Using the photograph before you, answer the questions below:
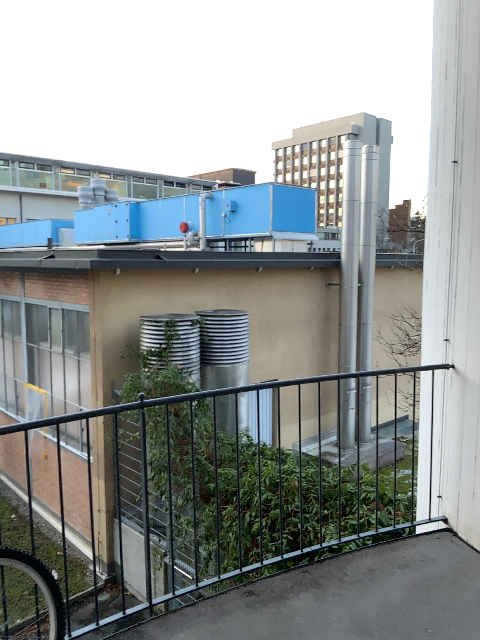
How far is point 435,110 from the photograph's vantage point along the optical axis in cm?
332

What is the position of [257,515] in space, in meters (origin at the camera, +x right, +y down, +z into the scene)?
(0.10, 1.07, 2.83)

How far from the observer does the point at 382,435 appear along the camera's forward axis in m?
3.16

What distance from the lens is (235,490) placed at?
276 cm

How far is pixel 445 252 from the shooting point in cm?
331

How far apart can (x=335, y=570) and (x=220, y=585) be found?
0.62m

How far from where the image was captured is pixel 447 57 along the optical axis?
3.20 meters

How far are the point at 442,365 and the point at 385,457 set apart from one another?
2.21 ft

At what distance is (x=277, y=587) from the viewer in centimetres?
270

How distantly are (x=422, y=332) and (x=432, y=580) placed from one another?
149cm

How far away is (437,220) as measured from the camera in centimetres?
339

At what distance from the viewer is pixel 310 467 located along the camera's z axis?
295 cm

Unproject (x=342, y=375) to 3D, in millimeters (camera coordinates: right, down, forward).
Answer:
(573, 344, 2961)

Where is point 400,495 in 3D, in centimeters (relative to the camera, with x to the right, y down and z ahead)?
(96, 109, 319)

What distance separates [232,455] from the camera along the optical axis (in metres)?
2.72
